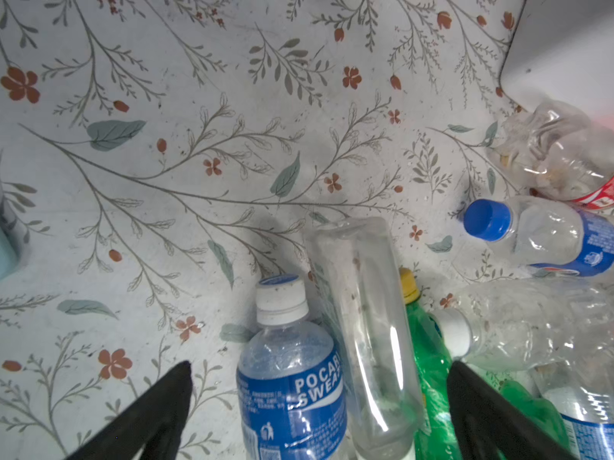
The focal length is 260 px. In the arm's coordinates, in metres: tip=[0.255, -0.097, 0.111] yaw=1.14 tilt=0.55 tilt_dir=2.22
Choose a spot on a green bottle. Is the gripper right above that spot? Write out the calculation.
Green bottle: pixel (436, 358)
Where the gripper would land: (288, 327)
Error right in the image ≈ 0.093 m
Error up in the image ≈ -0.025 m
Image right, in the arm's axes = (cos(yaw), sin(yaw)) = (cos(1.14), sin(1.14)) = (0.418, 0.909)
Image up, in the arm's axes = (-sin(yaw), cos(yaw)) = (-0.909, 0.418)
Move = error right × image right + error up × image up = 0.093 × (0.418, 0.909) + (-0.025) × (-0.909, 0.418) = (0.062, 0.074) m
Target = tip + move = (0.255, -0.097) + (0.062, 0.074) = (0.317, -0.023) m
Length of the move = √(0.062² + 0.074²) = 0.097 m
Lined up (within 0.02 m)? 0.097 ≥ 0.02, so no
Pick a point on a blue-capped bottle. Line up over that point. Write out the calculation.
Blue-capped bottle: pixel (291, 366)
Where the gripper would land: (288, 327)
Error right in the image ≈ -0.001 m
Error up in the image ≈ -0.016 m
Image right, in the arm's axes = (cos(yaw), sin(yaw)) = (cos(1.14), sin(1.14)) = (0.418, 0.909)
Image up, in the arm's axes = (-sin(yaw), cos(yaw)) = (-0.909, 0.418)
Move = error right × image right + error up × image up = -0.001 × (0.418, 0.909) + (-0.016) × (-0.909, 0.418) = (0.014, -0.008) m
Target = tip + move = (0.255, -0.097) + (0.014, -0.008) = (0.269, -0.105) m
Length of the move = √(0.014² + (-0.008)²) = 0.016 m
Lined up already (within 0.02 m)? 0.016 < 0.02, so yes
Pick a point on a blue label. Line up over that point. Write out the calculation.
Blue label: pixel (293, 408)
Where the gripper would land: (288, 327)
Error right in the image ≈ 0.000 m
Error up in the image ≈ -0.033 m
Image right, in the arm's axes = (cos(yaw), sin(yaw)) = (cos(1.14), sin(1.14)) = (0.418, 0.909)
Image up, in the arm's axes = (-sin(yaw), cos(yaw)) = (-0.909, 0.418)
Move = error right × image right + error up × image up = 0.000 × (0.418, 0.909) + (-0.033) × (-0.909, 0.418) = (0.030, -0.014) m
Target = tip + move = (0.255, -0.097) + (0.030, -0.014) = (0.285, -0.111) m
Length of the move = √(0.030² + (-0.014)²) = 0.033 m
Lined up already (within 0.02 m)? 0.033 ≥ 0.02, so no
